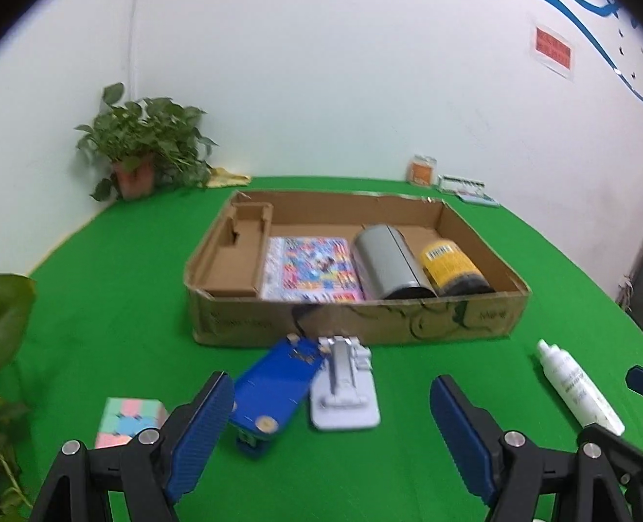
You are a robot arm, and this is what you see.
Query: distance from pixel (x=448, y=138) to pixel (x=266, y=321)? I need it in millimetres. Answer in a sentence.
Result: A string stretched from pixel (x=448, y=138) to pixel (x=266, y=321) would measure 1011 millimeters.
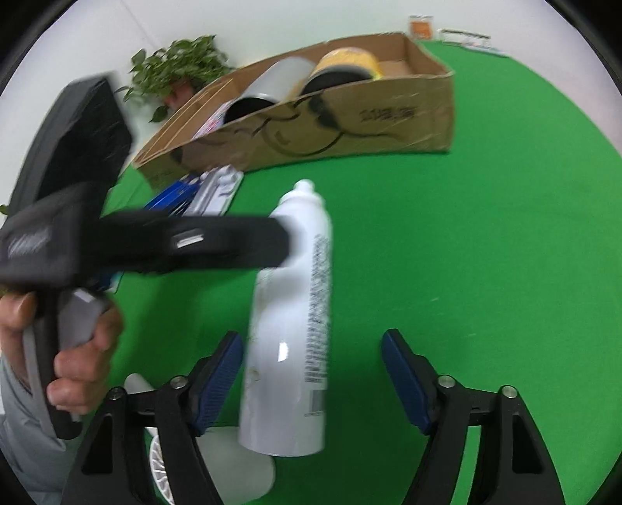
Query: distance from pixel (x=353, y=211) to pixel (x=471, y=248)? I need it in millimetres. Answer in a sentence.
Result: A string stretched from pixel (x=353, y=211) to pixel (x=471, y=248) would measure 109 millimeters.
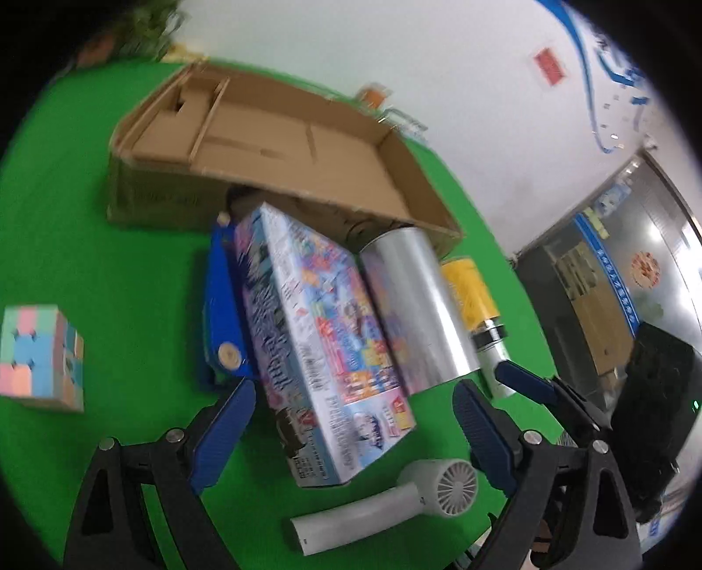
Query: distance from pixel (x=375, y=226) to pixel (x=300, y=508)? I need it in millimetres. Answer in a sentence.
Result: A string stretched from pixel (x=375, y=226) to pixel (x=300, y=508) would measure 242 millimeters.
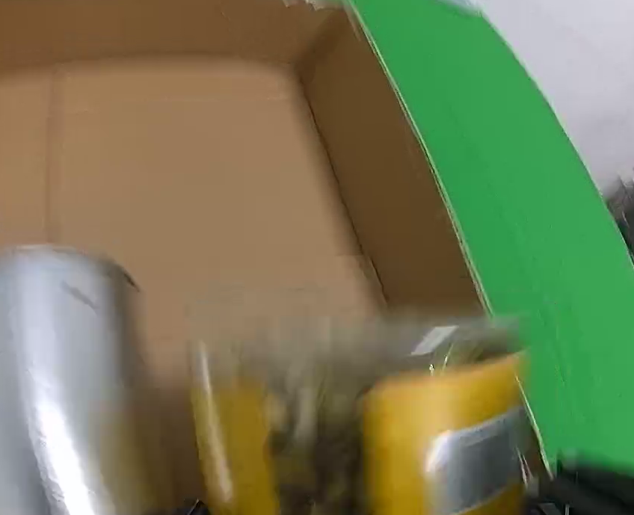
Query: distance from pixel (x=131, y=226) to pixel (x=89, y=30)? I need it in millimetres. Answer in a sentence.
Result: A string stretched from pixel (x=131, y=226) to pixel (x=89, y=30) would measure 143 millimeters.
